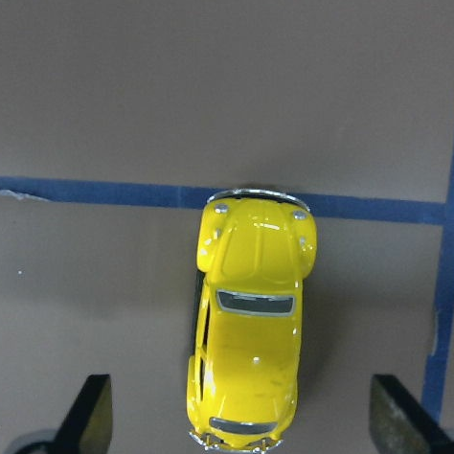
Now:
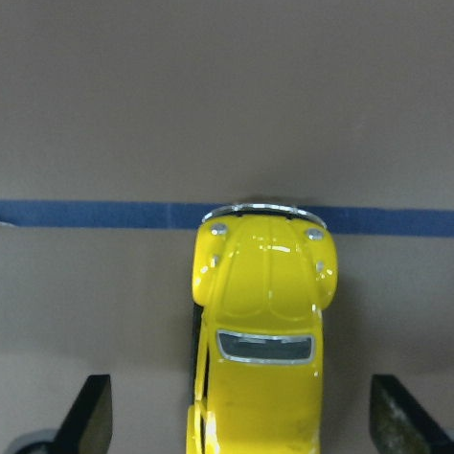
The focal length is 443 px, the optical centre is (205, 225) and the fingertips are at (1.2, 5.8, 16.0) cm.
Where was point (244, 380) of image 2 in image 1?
[237, 327]
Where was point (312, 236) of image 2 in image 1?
[297, 216]
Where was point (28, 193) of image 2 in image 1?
[61, 174]
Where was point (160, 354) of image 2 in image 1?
[167, 310]
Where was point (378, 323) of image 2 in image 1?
[350, 289]
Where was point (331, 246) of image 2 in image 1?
[313, 226]
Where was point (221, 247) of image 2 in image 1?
[223, 223]
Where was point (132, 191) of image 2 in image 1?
[149, 175]
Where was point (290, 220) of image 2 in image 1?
[280, 204]
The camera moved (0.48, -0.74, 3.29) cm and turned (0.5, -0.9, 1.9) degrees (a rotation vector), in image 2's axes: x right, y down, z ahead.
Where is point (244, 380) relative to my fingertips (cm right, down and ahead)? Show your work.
Same point in image 1: (237, 327)
Lens distortion: small
With the camera's turn undone = (237, 327) rotated by (-0.5, 0.9, -1.9) degrees = (248, 330)
Disparity in y = 330 - 380 = -50 px
Pixels from centre = 330 - 225 = 105 px
Depth = (focal length × move down - pixels from centre × move ahead) / disparity = (443 × (-0.74) - 105 × 3.29) / (-50) = (-327.82 - 345.45) / (-50) = -673.27 / (-50) = 13.5 cm
Right of the camera = (x - centre x) × depth / focal length = (244 - 205) × 13.5 / 443 = 1.2 cm
Down from the camera = (y - centre y) × depth / focal length = (380 - 225) × 13.5 / 443 = 4.7 cm
From the fingertips = (right, down, depth) - fingertips = (1.2, 4.7, 13.5) - (1.2, 5.8, 16.0) = (0.0, -1.1, -2.5) cm
Between the fingers? maybe
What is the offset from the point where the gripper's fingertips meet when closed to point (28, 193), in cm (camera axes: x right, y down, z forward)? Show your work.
Same point in image 1: (61, 174)
Lens distortion: small
With the camera's turn undone = (61, 174) rotated by (-0.5, 0.9, -1.9) degrees = (67, 183)
Disparity in x = 67 - 28 = 39 px
Pixels from centre = 67 - 205 = -138 px
Depth = (focal length × move right - pixels from centre × move ahead) / disparity = (443 × 0.48 - (-138) × 3.29) / 39 = (212.64 - (-454.02)) / 39 = 666.66 / 39 = 17.1 cm
Right of the camera = (x - centre x) × depth / focal length = (28 - 205) × 17.1 / 443 = -6.8 cm
Down from the camera = (y - centre y) × depth / focal length = (193 - 225) × 17.1 / 443 = -1.2 cm
From the fingertips = (right, down, depth) - fingertips = (-6.8, -1.2, 17.1) - (1.2, 5.8, 16.0) = (-8.0, -7.0, 1.1) cm
Between the fingers? no
